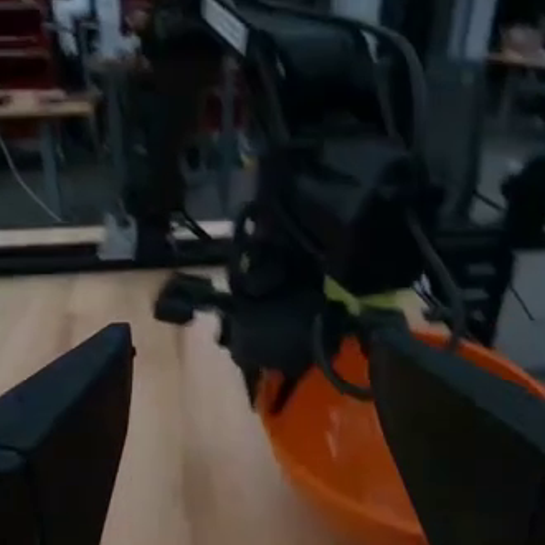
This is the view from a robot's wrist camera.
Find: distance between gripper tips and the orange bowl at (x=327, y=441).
376 mm, roughly.

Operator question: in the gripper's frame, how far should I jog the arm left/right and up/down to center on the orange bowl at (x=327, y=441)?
Go 84 mm to the right and 243 mm down.

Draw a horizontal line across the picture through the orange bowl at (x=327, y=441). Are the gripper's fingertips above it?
Yes.

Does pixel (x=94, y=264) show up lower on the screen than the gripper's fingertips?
No.

